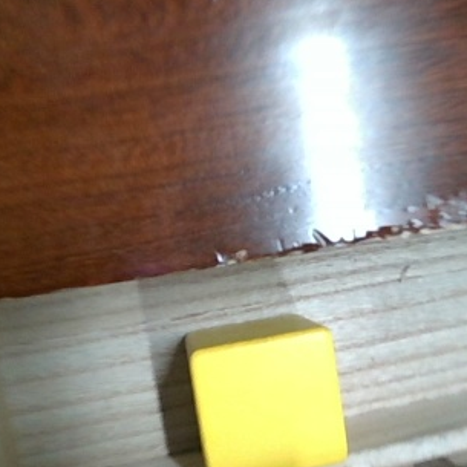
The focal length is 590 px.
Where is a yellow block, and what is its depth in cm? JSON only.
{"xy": [267, 385], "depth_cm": 20.4}
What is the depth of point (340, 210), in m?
0.161
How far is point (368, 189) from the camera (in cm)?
16.2
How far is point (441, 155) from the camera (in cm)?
16.5
